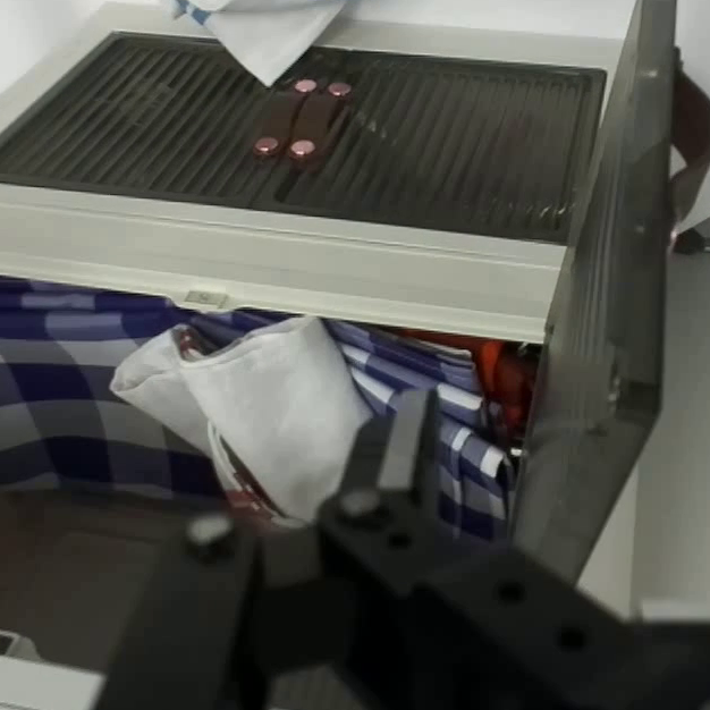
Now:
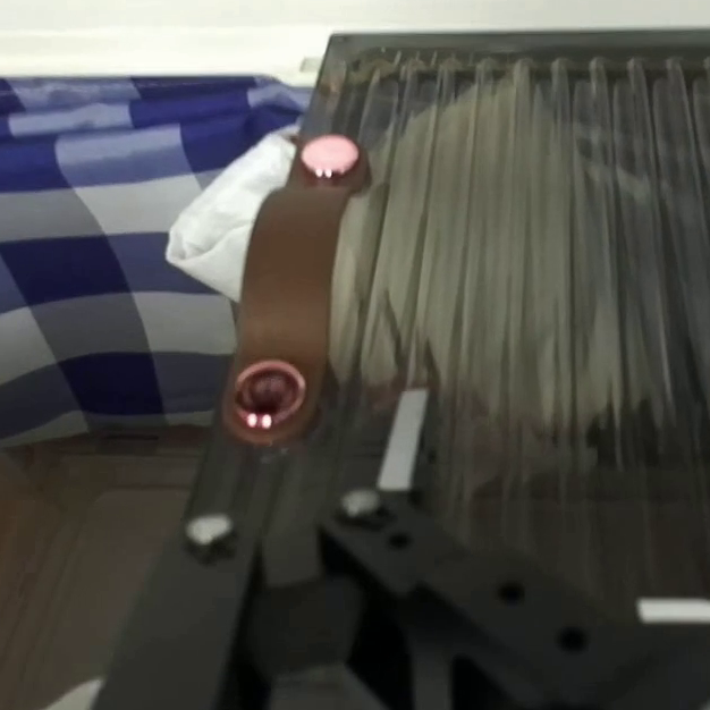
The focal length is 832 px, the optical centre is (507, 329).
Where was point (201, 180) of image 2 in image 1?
[136, 343]
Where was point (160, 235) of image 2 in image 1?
[111, 369]
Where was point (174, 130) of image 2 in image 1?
[117, 316]
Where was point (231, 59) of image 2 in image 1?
[155, 286]
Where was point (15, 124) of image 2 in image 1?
[25, 299]
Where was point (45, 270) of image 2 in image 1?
[38, 382]
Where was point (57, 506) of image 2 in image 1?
[30, 538]
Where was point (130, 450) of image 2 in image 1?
[90, 504]
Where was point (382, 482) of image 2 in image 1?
on the gripper
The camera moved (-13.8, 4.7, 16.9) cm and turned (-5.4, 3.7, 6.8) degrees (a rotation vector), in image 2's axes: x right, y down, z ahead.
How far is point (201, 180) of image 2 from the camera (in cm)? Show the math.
In image 1: (136, 343)
Lens distortion: small
Without the rotation = (136, 343) rotated by (5.4, -3.7, -6.8) degrees = (69, 312)
Parallax in x = 69 - 201 = -132 px
Pixels from centre = 69 - 507 = -438 px
Depth = (focal length * move right - pixels from centre * move ahead) / parallax = (832 * (-13.8) - (-438) * 16.9) / (-132) = (-11481.6 - (-7402.2)) / (-132) = -4079.4 / (-132) = 30.9 cm
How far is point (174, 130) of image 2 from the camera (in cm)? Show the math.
In image 1: (117, 316)
Lens distortion: small
Without the rotation = (117, 316) rotated by (5.4, -3.7, -6.8) degrees = (44, 287)
Parallax in y = 287 - 130 = 157 px
Pixels from centre = 287 - 329 = -42 px
Depth = (focal length * move down - pixels from centre * move ahead) / parallax = (832 * 4.7 - (-42) * 16.9) / 157 = (3910.4 - (-709.8)) / 157 = 4620.2 / 157 = 29.4 cm
